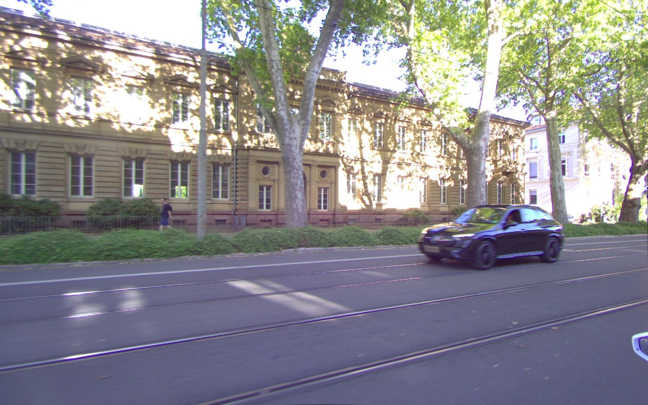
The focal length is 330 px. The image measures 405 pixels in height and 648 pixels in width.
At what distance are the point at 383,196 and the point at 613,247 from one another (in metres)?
16.7

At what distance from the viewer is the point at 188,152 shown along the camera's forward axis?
20.8 metres

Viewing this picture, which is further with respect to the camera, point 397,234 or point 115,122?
point 115,122

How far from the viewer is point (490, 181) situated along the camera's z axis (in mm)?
33390

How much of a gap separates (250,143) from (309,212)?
6.11m

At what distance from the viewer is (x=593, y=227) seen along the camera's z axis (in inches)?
838

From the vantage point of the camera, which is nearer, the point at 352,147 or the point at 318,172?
the point at 318,172

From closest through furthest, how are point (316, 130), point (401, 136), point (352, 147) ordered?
point (316, 130) → point (352, 147) → point (401, 136)

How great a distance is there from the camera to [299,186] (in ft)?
41.3

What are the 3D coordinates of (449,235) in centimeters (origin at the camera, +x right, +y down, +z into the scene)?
(343, 82, 925)

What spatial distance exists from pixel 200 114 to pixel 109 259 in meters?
5.01

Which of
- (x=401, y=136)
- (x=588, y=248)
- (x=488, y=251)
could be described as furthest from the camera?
(x=401, y=136)

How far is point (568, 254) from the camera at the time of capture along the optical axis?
34.1 ft

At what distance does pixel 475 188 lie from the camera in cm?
1702

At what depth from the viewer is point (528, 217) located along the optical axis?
9702mm

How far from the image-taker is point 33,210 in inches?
612

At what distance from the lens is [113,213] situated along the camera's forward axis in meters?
16.5

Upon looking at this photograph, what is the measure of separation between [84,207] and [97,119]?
5207mm

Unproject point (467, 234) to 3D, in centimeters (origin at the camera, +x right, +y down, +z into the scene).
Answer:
(374, 75, 885)

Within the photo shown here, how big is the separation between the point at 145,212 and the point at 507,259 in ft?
53.8

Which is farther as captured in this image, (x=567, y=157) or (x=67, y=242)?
(x=567, y=157)

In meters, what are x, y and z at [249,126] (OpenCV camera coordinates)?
(-5.11, -4.97, 21.98)

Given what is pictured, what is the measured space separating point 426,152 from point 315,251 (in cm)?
2264
